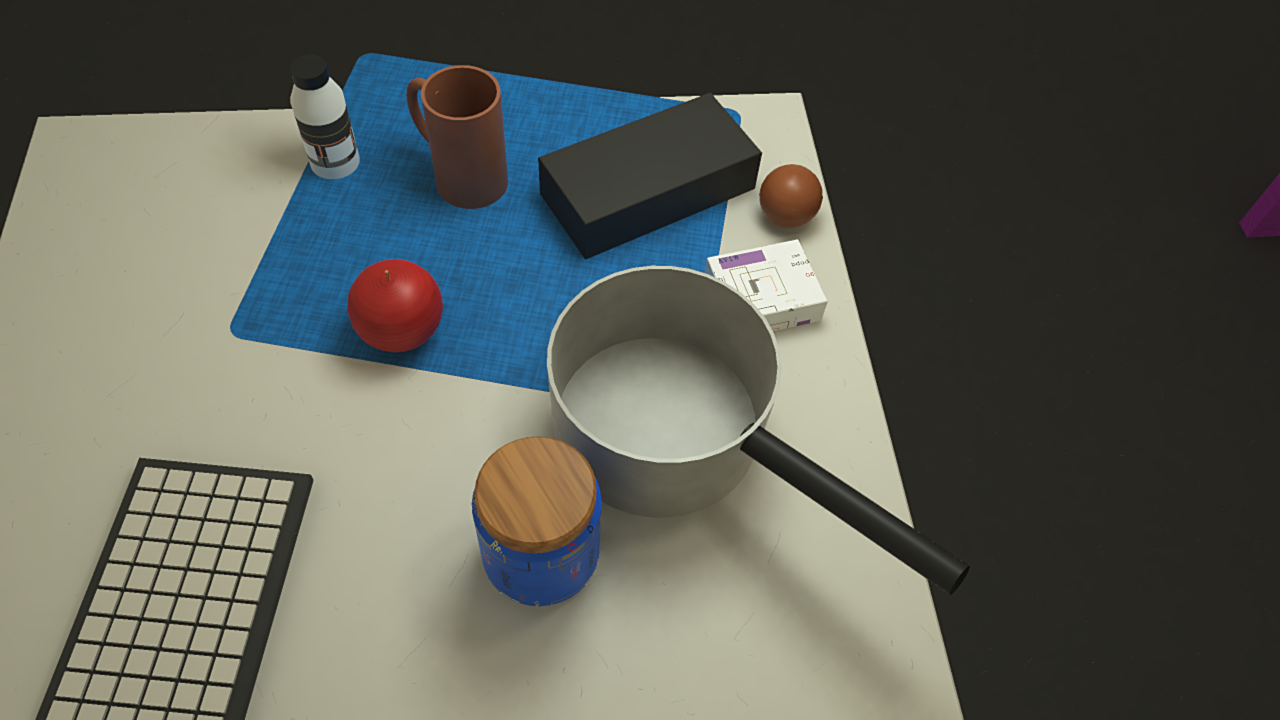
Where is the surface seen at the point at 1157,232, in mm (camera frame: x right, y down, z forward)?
(913, -225, 1809)

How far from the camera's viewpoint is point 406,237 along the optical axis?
913mm

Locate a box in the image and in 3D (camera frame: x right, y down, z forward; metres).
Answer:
(774, 282), at (0.114, -0.066, 0.867)

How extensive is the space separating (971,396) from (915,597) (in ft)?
3.004

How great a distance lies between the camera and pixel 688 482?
2.389ft

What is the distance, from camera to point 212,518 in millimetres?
743

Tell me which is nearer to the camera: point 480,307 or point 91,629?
point 91,629

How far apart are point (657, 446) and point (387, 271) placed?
25.0 centimetres

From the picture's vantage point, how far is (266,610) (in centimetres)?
71.0

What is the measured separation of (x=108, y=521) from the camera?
75.5 cm

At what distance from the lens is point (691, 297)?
2.657 ft

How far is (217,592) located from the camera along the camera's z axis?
71.3cm

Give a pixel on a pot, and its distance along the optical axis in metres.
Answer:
(690, 398), 0.831 metres

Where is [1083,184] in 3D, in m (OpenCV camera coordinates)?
(0.807, -0.319, 1.864)

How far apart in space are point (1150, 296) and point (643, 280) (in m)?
1.269

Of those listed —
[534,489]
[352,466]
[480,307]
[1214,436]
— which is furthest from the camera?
[1214,436]

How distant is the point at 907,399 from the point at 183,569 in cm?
114.6

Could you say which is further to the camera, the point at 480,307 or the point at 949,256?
the point at 949,256

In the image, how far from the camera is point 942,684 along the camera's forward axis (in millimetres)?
718
